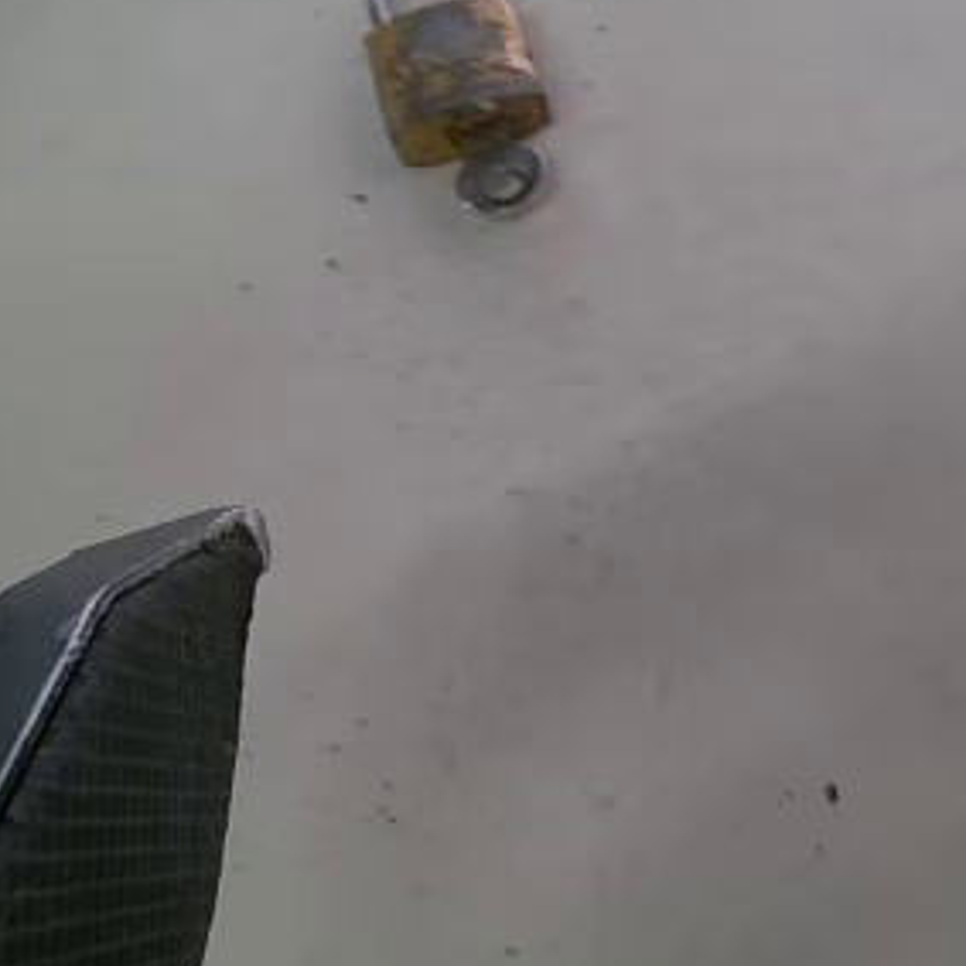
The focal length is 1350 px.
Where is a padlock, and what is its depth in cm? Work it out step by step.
Position in the image: (459, 73)
Endpoints: (375, 77), (516, 27)
Span in pixels = √((516 − 375)² + (77 − 27)²) = 150 px
Actual span ≈ 2.3 cm
Depth = focal length × actual span ÷ span in pixels = 1350 × 2.3 ÷ 150 = 20.7 cm
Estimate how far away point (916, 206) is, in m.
0.192
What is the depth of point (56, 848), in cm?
6.6
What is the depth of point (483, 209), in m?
0.203
